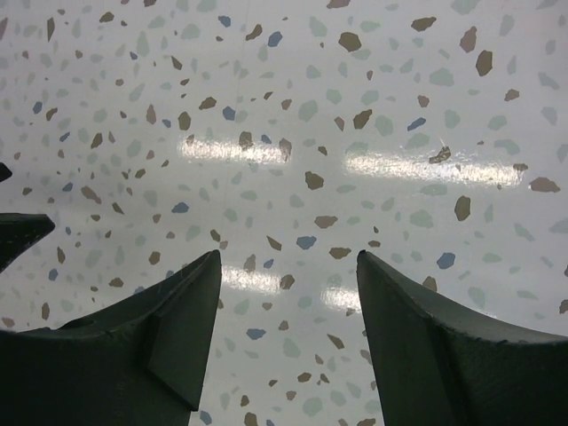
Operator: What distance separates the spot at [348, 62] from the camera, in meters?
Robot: 0.310 m
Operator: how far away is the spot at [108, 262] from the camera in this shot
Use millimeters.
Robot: 382 mm
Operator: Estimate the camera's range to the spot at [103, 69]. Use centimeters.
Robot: 37.9 cm
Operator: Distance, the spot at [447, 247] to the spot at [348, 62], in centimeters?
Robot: 18.3 cm
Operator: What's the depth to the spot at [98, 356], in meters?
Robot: 0.056 m
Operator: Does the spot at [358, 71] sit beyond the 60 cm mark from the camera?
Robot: No
